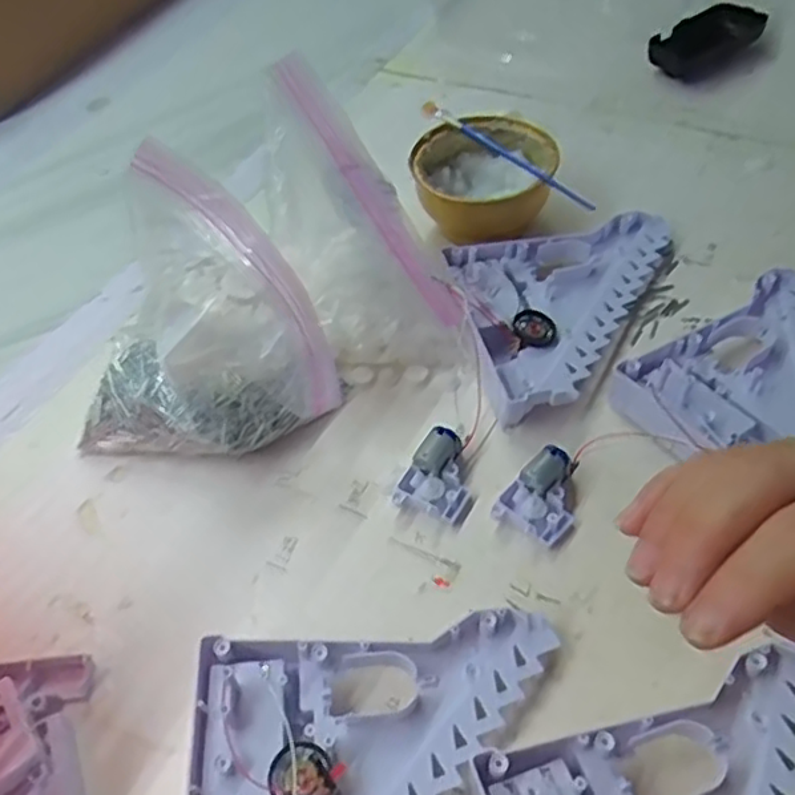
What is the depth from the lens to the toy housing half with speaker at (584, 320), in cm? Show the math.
Edge pixels: (459, 284), (664, 221)
Real size across the view ≈ 13.4 cm
Size in pixels = sqrt((664 - 459)^2 + (284 - 221)^2) = 214 px
Focal length ≈ 760 px
Distance = focal length * real size / size in pixels = 760 * 13.4 / 214 = 47.6 cm
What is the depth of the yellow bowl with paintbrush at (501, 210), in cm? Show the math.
Edge pixels: (408, 163), (560, 163)
Real size across the view ≈ 10.8 cm
Size in pixels = 560 - 408 = 152 px
Distance = focal length * real size / size in pixels = 760 * 10.8 / 152 = 54.0 cm
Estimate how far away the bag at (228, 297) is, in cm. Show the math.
Edge pixels: (151, 139), (151, 453)
Real size across the view ≈ 17.0 cm
Size in pixels = 453 - 139 = 314 px
Distance = focal length * real size / size in pixels = 760 * 17.0 / 314 = 41.1 cm
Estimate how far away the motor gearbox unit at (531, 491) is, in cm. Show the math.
Edge pixels: (562, 448), (501, 521)
Real size across the view ≈ 4.9 cm
Size in pixels = sqrt((562 - 501)^2 + (521 - 448)^2) = 95 px
Distance = focal length * real size / size in pixels = 760 * 4.9 / 95 = 39.2 cm
